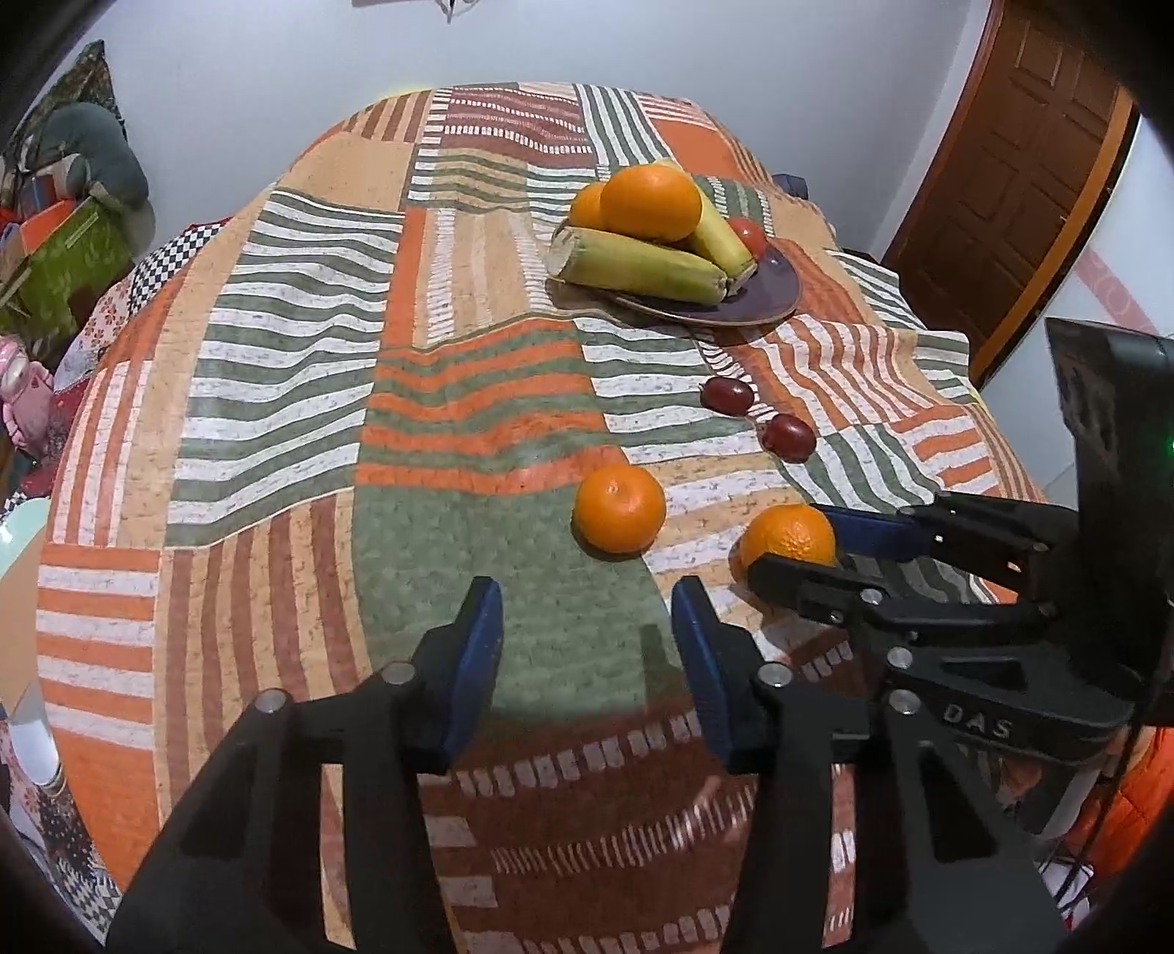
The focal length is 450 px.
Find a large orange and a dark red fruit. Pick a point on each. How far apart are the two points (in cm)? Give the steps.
Large orange: pixel (617, 514), depth ~ 16.2 cm
Dark red fruit: pixel (727, 395), depth ~ 22.5 cm
Gap across the image ~ 8.3 cm
Depth gap = 22.5 - 16.2 = 6.3 cm
Distance = sqrt(gap across the image**2 + depth gap**2) = sqrt(8.3**2 + 6.3**2) = 10.4 cm
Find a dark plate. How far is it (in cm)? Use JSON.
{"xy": [772, 293], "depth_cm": 30.3}
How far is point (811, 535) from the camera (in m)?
0.150
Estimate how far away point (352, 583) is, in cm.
14.1
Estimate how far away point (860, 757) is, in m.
0.060
